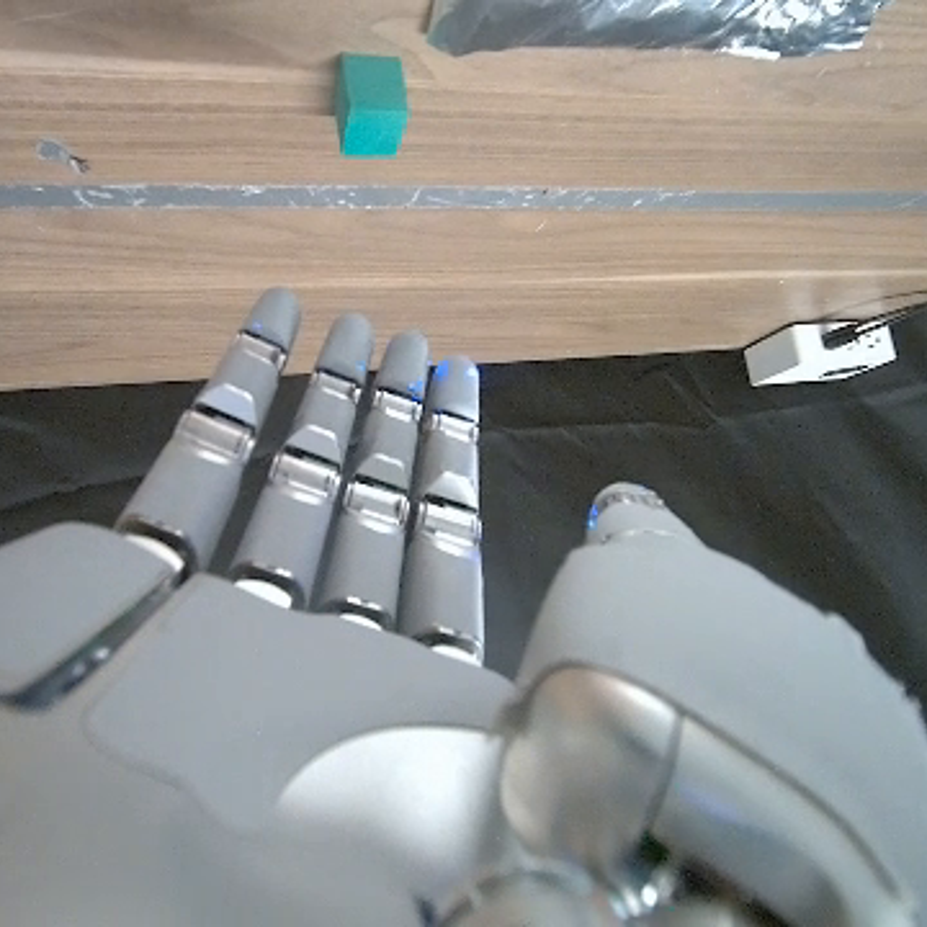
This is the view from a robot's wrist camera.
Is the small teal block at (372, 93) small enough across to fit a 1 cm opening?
nope

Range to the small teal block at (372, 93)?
Depth: 9.4 in.

